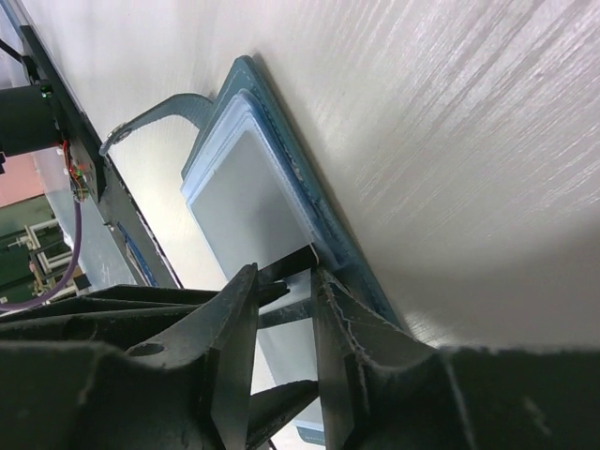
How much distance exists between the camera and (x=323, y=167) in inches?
5.32

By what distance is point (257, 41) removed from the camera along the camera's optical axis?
0.138 metres

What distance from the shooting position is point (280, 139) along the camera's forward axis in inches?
5.51

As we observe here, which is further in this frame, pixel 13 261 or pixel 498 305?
pixel 13 261

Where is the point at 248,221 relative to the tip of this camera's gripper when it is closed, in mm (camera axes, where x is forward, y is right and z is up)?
(24, -16, 19)

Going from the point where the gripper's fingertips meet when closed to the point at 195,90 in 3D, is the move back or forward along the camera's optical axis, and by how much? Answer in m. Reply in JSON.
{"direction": "forward", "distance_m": 0.035}

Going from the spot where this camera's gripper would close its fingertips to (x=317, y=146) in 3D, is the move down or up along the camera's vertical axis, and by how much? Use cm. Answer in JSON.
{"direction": "up", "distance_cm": 4.3}

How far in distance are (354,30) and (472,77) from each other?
3.5 centimetres

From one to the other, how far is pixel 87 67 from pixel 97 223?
23.5 cm

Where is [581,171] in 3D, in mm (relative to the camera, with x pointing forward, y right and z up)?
(79, 54, 10)

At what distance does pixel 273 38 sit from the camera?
0.432 ft

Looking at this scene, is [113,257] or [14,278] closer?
[113,257]

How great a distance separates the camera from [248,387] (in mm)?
115

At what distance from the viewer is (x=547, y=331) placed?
95mm

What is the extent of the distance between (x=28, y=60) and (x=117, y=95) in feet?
0.751

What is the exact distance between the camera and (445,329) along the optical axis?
119 millimetres

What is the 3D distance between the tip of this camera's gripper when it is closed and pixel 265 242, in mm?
22

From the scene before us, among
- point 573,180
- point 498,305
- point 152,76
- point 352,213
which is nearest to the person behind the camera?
point 573,180

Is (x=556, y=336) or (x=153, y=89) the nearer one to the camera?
(x=556, y=336)

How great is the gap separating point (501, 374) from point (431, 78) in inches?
3.11

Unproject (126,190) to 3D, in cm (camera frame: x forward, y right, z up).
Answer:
(34.3, -14.9, 2.9)

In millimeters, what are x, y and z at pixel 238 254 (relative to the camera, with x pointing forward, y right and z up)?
(195, -30, -14)

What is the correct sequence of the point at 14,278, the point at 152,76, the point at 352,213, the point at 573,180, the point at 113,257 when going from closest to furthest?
the point at 573,180, the point at 352,213, the point at 152,76, the point at 113,257, the point at 14,278

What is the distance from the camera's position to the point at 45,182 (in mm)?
801

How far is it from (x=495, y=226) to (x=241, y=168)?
0.323 feet

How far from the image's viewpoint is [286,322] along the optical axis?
18.2 centimetres

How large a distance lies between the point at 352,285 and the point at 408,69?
7.0cm
